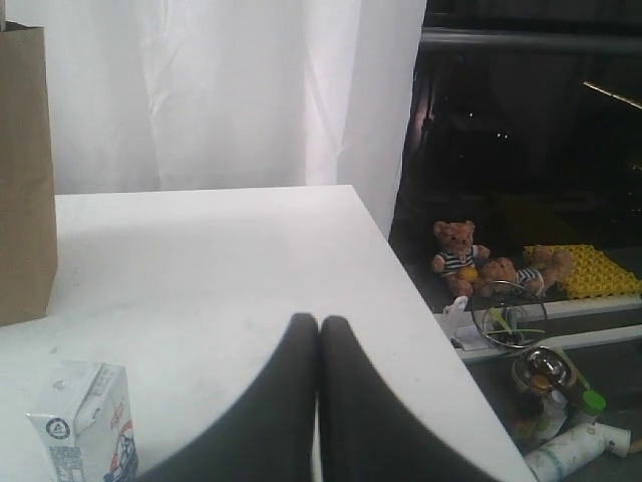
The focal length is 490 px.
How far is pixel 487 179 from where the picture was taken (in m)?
2.392

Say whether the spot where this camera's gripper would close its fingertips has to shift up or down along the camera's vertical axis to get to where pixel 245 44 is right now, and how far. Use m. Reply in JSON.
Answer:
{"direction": "up", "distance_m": 0.297}

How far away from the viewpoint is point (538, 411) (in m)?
1.279

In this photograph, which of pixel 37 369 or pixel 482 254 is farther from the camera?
pixel 482 254

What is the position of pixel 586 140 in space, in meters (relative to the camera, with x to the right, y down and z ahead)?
(1.292, -0.385, 2.419)

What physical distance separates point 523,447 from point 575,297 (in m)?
0.633

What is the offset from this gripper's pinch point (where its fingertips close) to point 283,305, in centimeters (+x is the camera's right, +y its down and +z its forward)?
(-4.0, 6.3, 42.2)

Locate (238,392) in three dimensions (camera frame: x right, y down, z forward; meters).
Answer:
(-0.072, 0.152, 0.439)

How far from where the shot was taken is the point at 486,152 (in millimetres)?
2396

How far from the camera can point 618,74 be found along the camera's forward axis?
7.417 feet

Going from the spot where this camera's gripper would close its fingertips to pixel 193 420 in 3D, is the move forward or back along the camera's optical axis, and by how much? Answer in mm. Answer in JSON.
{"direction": "forward", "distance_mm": 292}

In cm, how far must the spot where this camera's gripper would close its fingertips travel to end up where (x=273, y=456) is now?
5.7

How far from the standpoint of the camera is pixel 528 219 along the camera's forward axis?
207.3cm

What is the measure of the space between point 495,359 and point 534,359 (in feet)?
0.469

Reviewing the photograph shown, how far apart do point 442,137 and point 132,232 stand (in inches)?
76.87

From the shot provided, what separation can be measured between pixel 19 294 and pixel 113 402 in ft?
0.756

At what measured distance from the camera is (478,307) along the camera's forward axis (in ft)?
5.191

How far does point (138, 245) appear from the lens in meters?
0.622

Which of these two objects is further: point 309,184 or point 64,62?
point 309,184

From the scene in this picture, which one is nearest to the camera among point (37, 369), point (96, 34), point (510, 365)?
point (37, 369)

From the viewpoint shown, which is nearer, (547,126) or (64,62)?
(64,62)

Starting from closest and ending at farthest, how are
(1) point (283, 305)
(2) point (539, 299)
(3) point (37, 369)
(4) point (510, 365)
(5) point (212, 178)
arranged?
(3) point (37, 369)
(1) point (283, 305)
(5) point (212, 178)
(4) point (510, 365)
(2) point (539, 299)

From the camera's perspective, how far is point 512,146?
2.392 metres

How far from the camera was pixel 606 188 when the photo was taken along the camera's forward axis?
2.415 m

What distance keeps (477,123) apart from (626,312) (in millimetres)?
1069

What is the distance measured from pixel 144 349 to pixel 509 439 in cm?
33.4

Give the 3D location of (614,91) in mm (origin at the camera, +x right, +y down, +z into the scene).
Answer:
(1365, -592, 2314)
